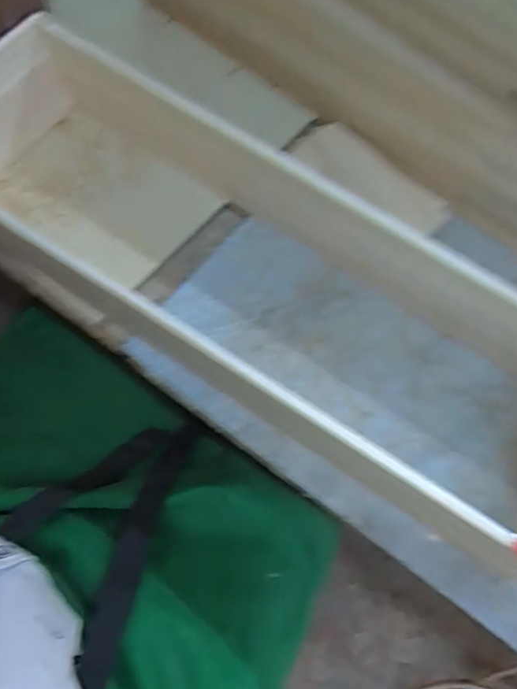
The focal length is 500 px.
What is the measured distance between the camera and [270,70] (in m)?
0.526

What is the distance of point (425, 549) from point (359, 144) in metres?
0.378

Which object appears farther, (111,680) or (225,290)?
(225,290)

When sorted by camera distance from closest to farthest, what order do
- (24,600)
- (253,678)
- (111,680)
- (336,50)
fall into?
(24,600) < (111,680) < (253,678) < (336,50)

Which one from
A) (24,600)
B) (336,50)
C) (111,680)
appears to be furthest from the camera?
(336,50)

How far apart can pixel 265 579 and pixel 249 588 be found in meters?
0.015

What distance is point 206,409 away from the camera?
40.8 cm

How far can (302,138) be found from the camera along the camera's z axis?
0.518m

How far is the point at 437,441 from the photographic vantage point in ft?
1.306

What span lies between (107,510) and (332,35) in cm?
44.9

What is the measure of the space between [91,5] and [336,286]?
0.486m

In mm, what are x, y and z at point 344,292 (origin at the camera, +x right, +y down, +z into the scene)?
(81, -44, 443)

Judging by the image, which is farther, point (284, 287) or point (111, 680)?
point (284, 287)

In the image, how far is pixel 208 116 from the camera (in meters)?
0.403

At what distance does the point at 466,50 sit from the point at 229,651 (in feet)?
1.591

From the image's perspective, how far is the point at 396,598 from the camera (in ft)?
3.069

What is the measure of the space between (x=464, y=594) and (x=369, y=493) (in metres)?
0.102

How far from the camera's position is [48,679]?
23.6 centimetres

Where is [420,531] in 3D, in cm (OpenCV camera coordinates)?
(12.8, 14.5, 36.9)

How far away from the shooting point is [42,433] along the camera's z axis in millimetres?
466

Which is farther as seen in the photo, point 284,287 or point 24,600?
point 284,287

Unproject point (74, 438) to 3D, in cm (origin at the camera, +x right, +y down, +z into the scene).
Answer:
(-16.2, 8.8, 47.0)

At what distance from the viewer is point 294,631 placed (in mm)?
408
